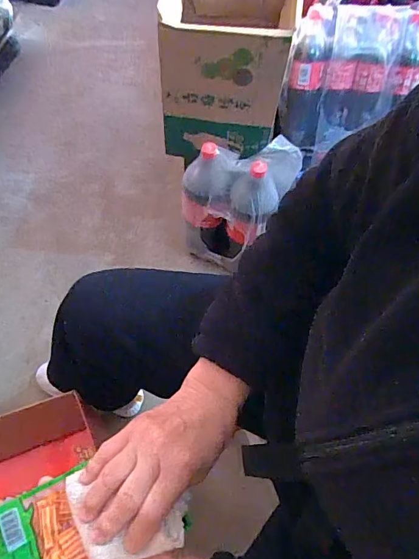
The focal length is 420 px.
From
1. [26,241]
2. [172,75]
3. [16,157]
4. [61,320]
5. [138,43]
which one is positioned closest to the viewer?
[61,320]

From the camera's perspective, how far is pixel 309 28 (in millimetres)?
835

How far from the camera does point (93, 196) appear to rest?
1.181 m

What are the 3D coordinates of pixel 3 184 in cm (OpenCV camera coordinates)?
(-58.2, -25.3, 118.4)

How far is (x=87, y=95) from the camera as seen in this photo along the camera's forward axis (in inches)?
53.01

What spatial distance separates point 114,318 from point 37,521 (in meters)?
0.270

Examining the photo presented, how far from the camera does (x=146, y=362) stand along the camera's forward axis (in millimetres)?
551

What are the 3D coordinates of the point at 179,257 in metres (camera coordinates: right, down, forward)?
(-0.086, -0.045, 1.109)

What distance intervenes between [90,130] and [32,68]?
30.6 centimetres

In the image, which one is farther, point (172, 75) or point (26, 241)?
point (26, 241)

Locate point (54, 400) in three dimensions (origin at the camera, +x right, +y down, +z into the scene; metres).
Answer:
(-0.271, 0.215, 0.689)

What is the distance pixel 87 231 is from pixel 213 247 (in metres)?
0.351

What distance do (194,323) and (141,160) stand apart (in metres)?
0.832

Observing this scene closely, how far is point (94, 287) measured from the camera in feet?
1.828

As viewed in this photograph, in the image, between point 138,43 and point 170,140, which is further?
point 138,43

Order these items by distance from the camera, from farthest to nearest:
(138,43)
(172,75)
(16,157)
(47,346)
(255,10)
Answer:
1. (138,43)
2. (16,157)
3. (47,346)
4. (255,10)
5. (172,75)

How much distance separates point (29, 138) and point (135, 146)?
30.5cm

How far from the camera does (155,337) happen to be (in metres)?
0.541

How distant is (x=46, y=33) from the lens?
4.820ft

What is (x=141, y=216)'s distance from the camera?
116.3 centimetres

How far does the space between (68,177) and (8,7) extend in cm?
63.9

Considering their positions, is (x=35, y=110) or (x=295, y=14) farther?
(x=35, y=110)

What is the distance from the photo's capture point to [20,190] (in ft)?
3.865
